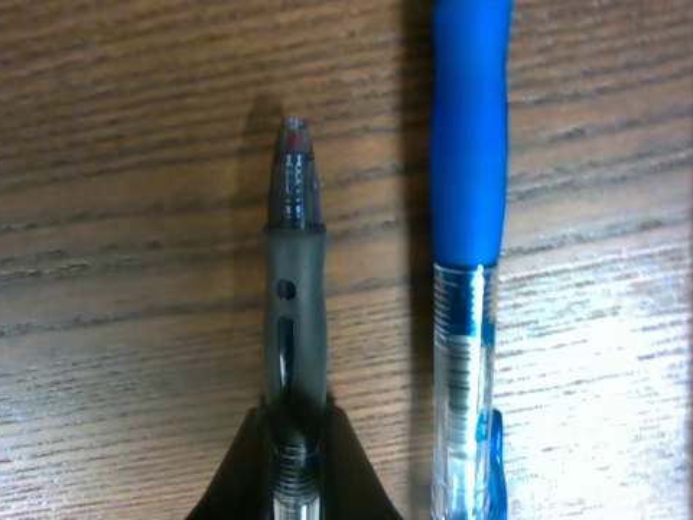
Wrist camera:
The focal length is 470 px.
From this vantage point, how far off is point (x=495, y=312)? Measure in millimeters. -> Approximately 88 millimeters.
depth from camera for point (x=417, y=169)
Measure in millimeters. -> Its depth is about 86 millimeters.
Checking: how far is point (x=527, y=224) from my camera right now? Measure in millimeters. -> Looks like 91 millimeters.
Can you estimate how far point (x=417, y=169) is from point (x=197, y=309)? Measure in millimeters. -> The distance is about 50 millimeters.
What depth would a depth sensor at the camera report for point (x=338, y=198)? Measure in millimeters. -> Close to 87 millimeters.
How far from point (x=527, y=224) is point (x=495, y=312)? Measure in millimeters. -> Around 18 millimeters, point to point.
